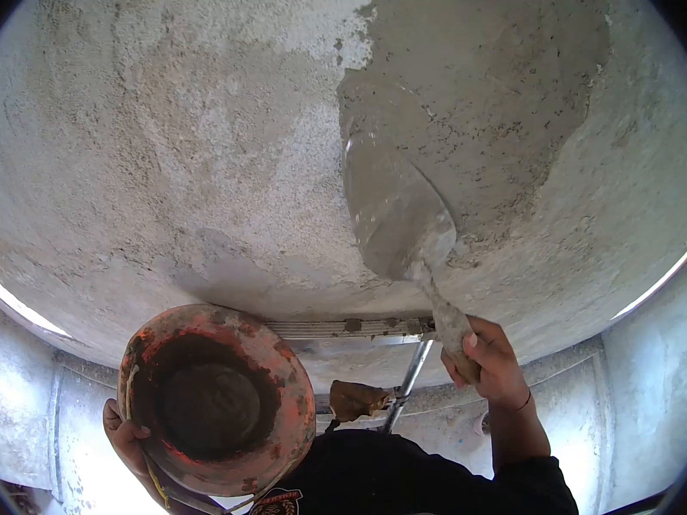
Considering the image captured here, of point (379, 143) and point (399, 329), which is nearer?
point (379, 143)

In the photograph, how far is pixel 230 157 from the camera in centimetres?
17.2

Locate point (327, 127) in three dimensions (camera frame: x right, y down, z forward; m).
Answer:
(-0.010, -0.086, 0.159)

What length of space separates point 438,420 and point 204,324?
210.3 cm

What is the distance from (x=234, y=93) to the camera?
0.426 ft

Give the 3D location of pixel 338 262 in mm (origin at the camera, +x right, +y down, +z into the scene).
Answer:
(-6, 5, 297)

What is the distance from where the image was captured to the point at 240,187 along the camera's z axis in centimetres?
19.7

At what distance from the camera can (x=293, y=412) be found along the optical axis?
0.369 meters

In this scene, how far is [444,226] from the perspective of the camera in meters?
0.231

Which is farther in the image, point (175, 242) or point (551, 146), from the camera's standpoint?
point (175, 242)

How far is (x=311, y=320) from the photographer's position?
17.50 inches

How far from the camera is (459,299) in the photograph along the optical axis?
1.365ft

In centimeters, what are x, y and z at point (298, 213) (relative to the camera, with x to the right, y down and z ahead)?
(-4.0, -3.9, 23.0)

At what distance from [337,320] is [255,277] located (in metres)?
0.187

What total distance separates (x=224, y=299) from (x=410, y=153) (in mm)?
323

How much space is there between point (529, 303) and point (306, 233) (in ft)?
1.767

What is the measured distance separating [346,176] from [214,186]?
0.108 m

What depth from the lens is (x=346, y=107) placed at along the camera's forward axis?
0.147 m

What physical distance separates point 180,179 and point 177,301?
0.888 feet

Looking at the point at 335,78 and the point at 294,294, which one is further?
the point at 294,294

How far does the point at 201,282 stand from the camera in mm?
327

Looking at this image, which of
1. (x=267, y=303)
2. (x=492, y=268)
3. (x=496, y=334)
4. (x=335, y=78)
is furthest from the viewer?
(x=267, y=303)

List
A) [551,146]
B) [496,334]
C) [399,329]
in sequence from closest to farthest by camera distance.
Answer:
[551,146]
[496,334]
[399,329]
